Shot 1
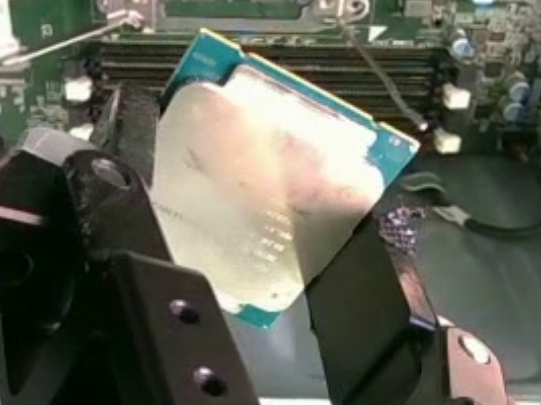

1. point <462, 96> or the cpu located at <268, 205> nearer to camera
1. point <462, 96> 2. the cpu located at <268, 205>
2
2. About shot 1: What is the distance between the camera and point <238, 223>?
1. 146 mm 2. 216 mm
1
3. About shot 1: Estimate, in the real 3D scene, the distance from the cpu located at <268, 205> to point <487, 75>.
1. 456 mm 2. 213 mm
2
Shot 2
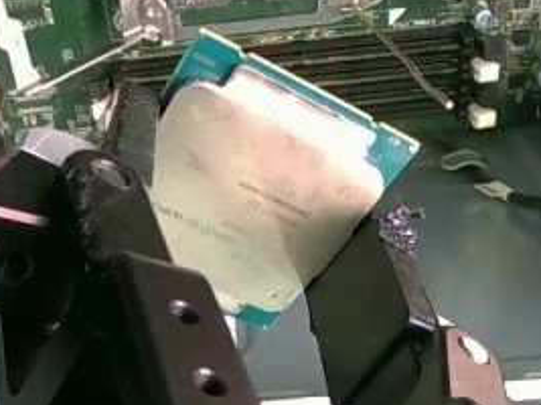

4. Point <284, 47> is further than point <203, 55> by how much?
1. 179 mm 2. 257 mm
1
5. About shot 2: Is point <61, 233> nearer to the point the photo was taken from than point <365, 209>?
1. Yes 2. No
1
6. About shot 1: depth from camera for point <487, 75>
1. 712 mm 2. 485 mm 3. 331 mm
3
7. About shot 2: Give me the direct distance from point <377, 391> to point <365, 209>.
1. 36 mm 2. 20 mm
1
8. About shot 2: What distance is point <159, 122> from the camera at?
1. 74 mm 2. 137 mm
2
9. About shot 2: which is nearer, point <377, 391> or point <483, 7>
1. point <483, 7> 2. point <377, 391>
2
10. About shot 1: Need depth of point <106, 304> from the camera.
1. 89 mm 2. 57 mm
1
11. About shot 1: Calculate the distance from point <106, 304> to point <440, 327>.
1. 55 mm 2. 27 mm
1
